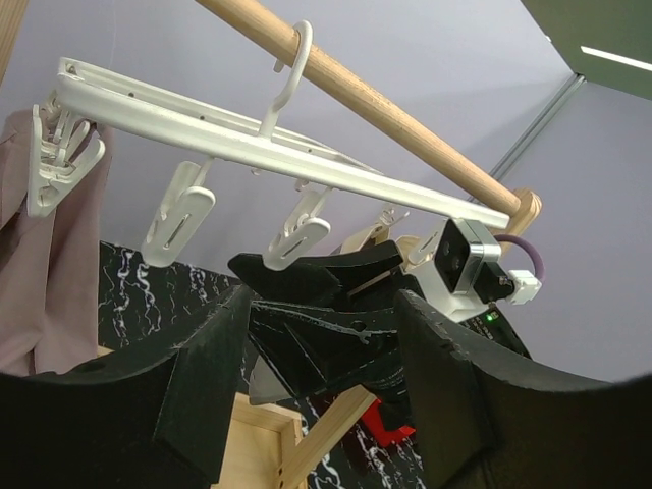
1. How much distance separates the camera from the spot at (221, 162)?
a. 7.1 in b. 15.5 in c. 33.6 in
c
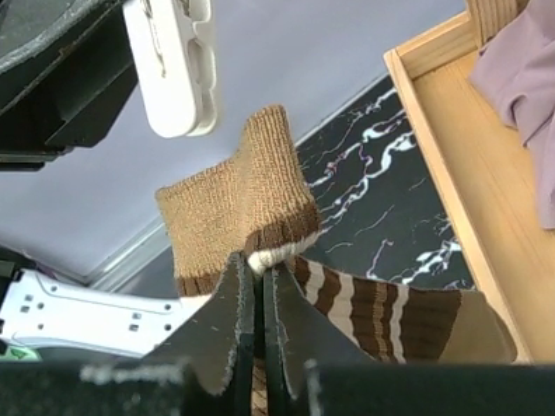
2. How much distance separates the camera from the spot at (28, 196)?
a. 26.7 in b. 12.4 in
a
